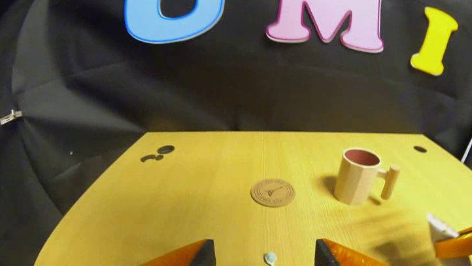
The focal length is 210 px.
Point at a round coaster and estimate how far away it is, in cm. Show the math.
Location: (272, 192)
Endpoints: (251, 192), (294, 192)
Apparent size = 294 − 251 = 43 px
Actual size ≈ 9.1 cm
Distance = focal length × actual size ÷ apparent size = 210 × 9.1 ÷ 43 = 44.4 cm
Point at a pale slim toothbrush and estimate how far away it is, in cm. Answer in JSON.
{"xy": [270, 257], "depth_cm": 27.8}
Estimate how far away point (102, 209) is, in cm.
33.3
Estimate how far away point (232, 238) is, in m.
0.32
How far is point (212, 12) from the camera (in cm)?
40.8
